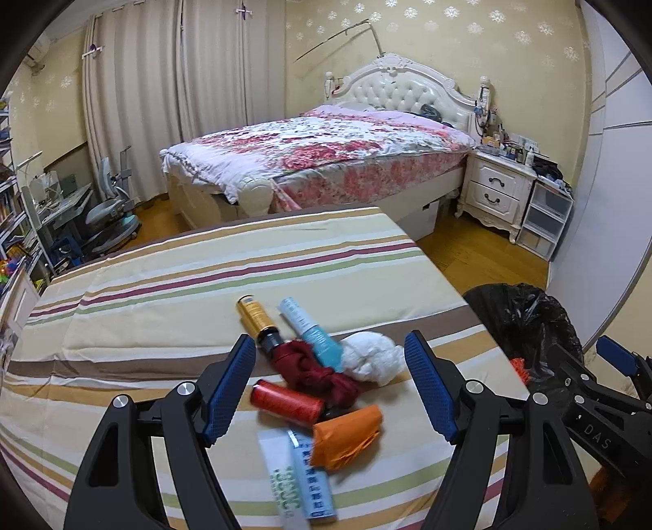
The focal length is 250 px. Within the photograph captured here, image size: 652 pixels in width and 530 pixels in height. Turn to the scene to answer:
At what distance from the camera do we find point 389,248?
1.080ft

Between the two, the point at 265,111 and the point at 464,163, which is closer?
the point at 464,163

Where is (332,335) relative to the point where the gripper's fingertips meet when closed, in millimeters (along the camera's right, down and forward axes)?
(3, 22, 95)

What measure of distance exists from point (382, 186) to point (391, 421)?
0.953m

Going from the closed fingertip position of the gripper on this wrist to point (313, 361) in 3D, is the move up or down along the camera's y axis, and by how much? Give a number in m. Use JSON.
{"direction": "down", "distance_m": 0.033}

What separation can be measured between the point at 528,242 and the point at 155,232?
296.9 cm

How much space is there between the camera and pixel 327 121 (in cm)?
172.1

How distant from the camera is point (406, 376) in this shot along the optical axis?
189mm

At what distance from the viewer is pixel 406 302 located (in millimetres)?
253

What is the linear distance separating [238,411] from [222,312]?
11.4cm

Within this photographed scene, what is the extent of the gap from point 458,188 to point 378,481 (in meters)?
1.934

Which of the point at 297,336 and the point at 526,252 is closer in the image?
the point at 297,336

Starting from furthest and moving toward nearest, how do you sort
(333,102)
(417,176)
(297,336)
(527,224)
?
(333,102), (527,224), (417,176), (297,336)

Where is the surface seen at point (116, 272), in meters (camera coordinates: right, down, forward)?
(-0.360, -0.002, 0.310)

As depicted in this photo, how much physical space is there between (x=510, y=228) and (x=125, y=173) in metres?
3.139

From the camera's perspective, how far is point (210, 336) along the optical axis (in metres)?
0.225

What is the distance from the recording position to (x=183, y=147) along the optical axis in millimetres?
1217

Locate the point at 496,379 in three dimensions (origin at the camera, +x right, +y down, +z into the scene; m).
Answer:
(0.151, 0.095, 0.173)

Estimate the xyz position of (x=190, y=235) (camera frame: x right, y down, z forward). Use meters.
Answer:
(-0.241, -0.068, 0.383)

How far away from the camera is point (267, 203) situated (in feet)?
1.984

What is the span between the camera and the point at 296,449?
0.141m

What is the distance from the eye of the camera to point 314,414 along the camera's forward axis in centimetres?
14.9

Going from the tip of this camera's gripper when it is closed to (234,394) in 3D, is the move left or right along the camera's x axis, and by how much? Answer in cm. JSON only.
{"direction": "left", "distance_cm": 3.6}

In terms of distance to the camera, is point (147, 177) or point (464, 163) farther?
point (147, 177)

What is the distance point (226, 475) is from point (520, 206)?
1938 mm

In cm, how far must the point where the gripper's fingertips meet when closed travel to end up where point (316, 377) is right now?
5.6

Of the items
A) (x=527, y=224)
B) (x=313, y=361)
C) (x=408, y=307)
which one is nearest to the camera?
(x=313, y=361)
